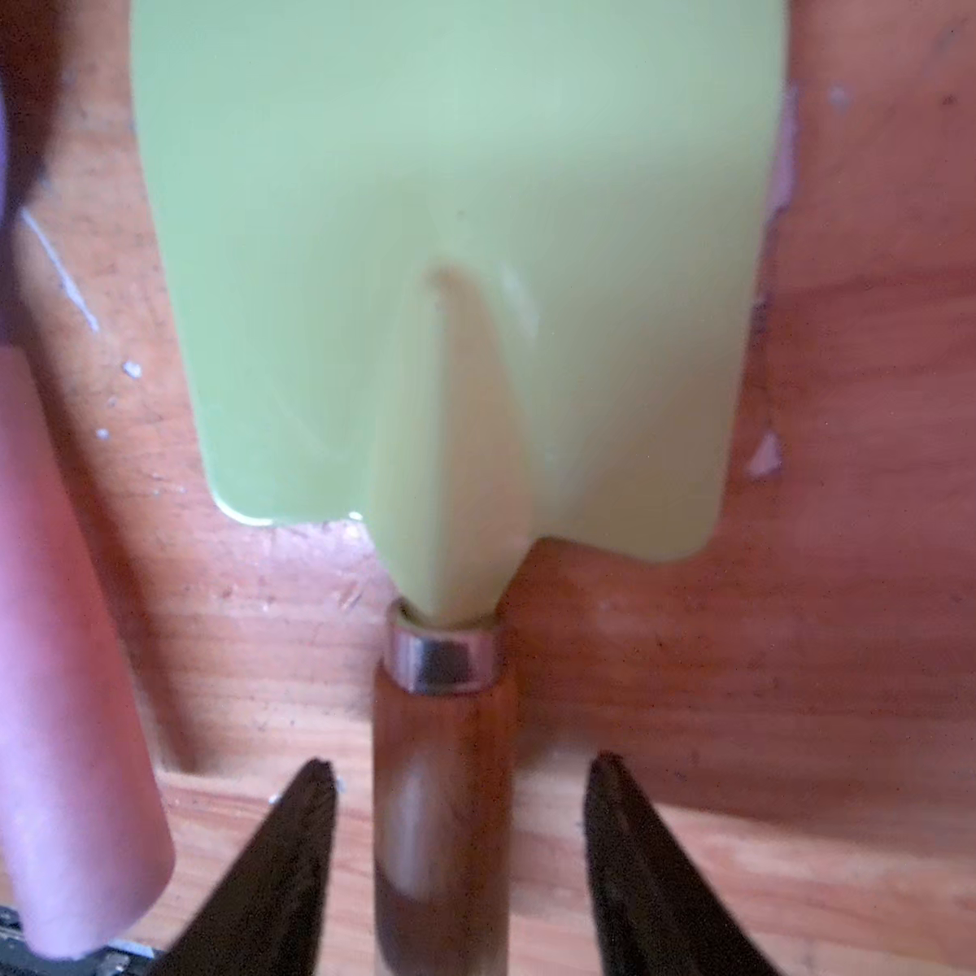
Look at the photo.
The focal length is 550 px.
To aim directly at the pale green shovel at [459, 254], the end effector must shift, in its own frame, up.
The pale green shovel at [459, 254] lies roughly 81 millimetres from the fingertips.
